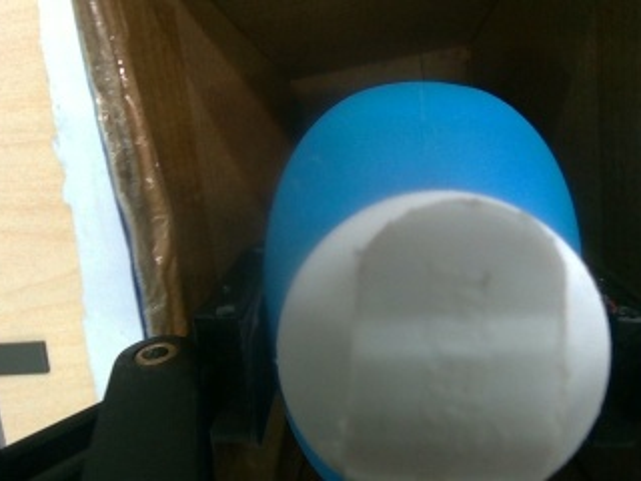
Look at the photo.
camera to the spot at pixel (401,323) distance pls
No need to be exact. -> 6cm.
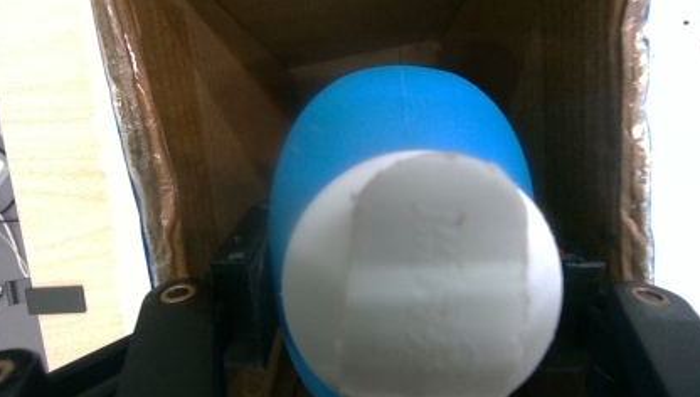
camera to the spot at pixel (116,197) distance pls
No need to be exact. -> 25cm.
